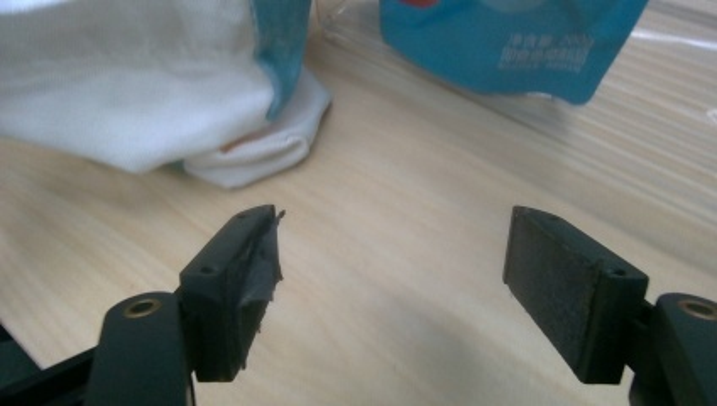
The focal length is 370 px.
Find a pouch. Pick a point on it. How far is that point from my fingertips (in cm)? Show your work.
Where the fingertips would meet: at (386, 224), depth ≈ 11.2 cm
Pouch: at (508, 43), depth ≈ 16.1 cm
Ahead = object depth − fingertip depth = 16.1 − 11.2 = 4.9 cm
Right of the fingertips ≈ 5.7 cm
Down from the fingertips ≈ -7.7 cm
Straight-line distance = √(ahead² + right² + down²) = √(4.9² + 5.7² + (-7.7)²) = 10.8 cm
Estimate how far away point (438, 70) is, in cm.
19.4
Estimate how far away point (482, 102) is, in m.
0.193
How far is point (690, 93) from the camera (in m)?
0.190
